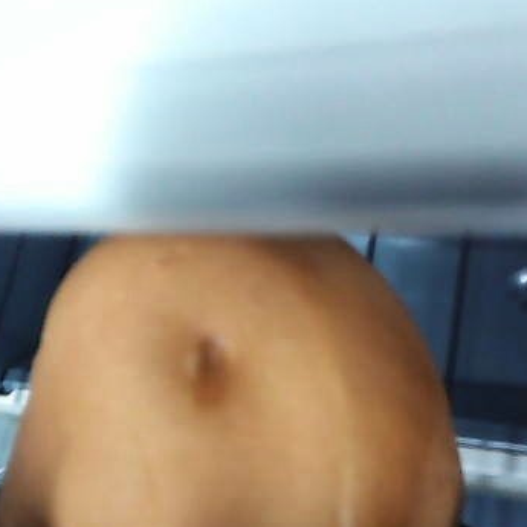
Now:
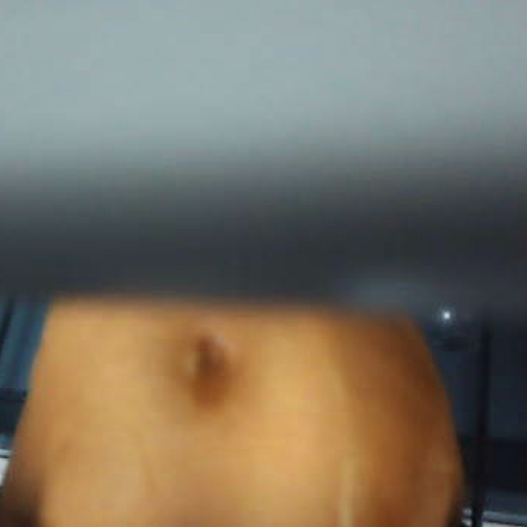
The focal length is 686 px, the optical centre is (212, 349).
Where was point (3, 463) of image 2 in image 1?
hidden
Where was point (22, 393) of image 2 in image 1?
hidden
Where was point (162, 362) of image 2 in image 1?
moved
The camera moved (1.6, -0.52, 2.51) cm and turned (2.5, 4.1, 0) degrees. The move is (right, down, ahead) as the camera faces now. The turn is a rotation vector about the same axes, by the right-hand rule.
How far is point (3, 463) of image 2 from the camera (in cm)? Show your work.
In image 1: hidden, so can't triangulate
Depth by eye ≈ 20.4 cm
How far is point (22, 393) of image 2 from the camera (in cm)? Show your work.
In image 1: hidden, so can't triangulate
Depth by eye ≈ 21.5 cm
